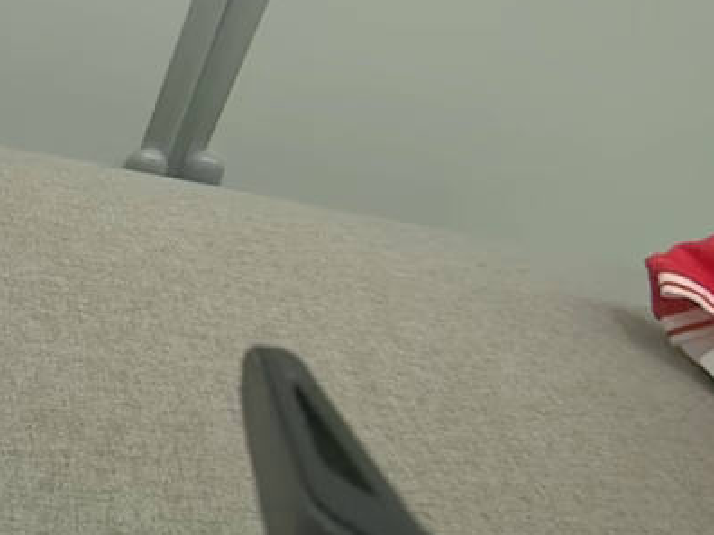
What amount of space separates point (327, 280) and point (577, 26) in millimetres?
597

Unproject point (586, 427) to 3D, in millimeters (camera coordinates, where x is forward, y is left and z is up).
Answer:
(403, -88, -66)

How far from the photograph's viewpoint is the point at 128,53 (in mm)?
761

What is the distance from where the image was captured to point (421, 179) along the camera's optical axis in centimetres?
96.5

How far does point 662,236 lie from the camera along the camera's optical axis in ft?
3.73

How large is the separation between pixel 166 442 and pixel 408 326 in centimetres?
16.1

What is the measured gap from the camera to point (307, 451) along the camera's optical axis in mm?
98

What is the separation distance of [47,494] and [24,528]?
0.052ft

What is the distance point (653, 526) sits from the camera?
14.26 inches

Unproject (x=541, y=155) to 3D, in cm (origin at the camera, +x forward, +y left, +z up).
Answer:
(100.2, -17.3, 10.8)

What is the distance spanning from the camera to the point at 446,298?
45.6cm

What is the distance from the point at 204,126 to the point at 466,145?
26.8cm

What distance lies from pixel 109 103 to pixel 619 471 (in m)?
0.55

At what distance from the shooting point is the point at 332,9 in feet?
2.71

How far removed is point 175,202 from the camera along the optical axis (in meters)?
0.43

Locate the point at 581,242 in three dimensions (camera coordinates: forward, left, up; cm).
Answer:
(108.7, -22.7, 2.4)

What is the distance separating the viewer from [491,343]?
434 mm
